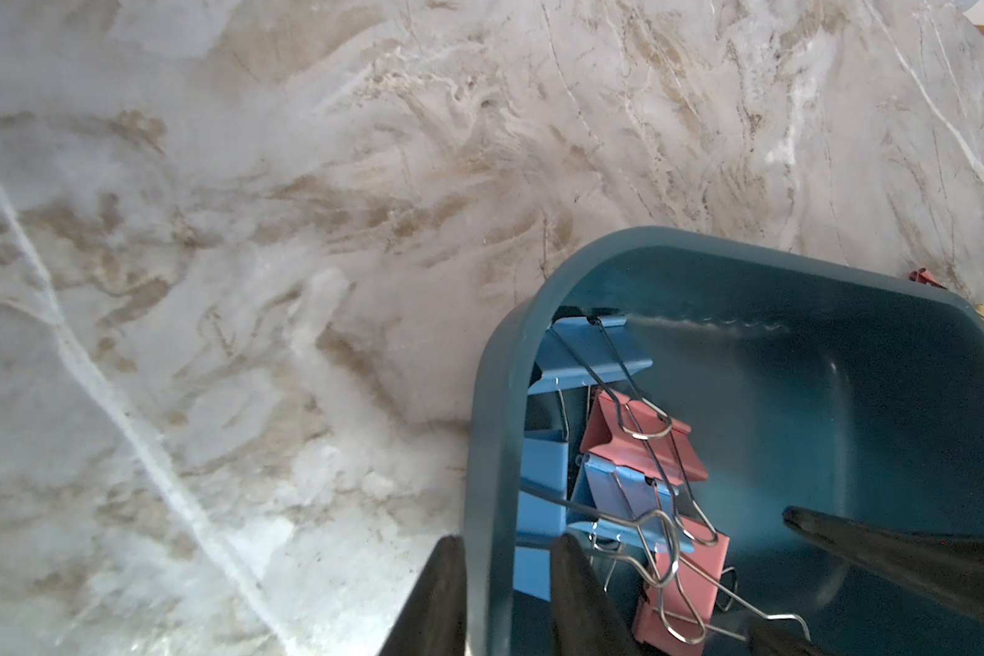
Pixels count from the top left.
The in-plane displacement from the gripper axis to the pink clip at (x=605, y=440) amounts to 3.8 cm to the right and 2.8 cm down.
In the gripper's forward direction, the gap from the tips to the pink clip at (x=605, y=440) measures 6.5 cm.
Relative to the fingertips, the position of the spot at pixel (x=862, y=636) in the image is lower.
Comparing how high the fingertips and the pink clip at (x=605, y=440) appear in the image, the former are lower.
